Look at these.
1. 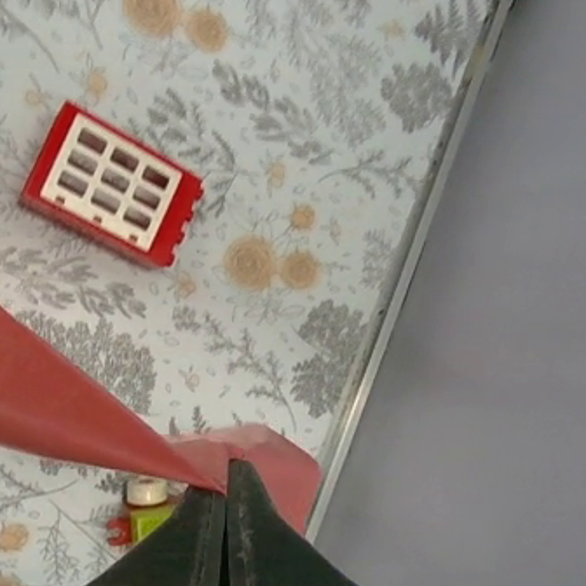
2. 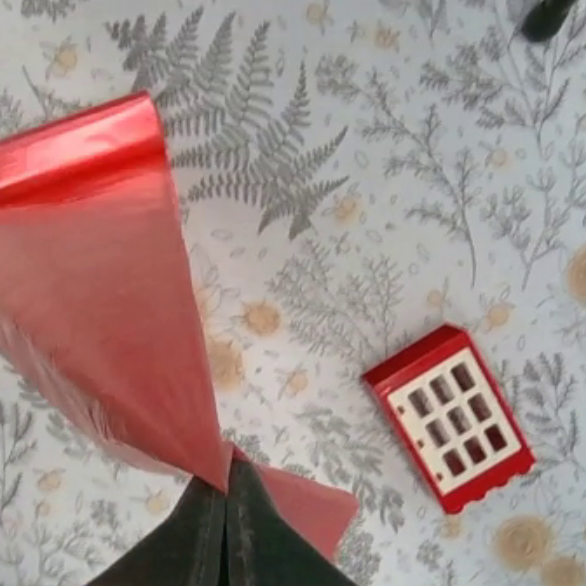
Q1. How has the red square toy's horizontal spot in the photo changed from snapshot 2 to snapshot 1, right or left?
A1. left

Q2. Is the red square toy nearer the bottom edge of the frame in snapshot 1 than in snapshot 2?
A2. no

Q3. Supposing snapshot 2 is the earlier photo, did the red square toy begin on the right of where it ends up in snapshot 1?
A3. yes

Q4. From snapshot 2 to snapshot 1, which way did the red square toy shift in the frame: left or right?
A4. left

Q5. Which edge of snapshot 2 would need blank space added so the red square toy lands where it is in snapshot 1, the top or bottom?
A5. bottom

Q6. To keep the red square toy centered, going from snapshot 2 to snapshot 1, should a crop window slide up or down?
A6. up

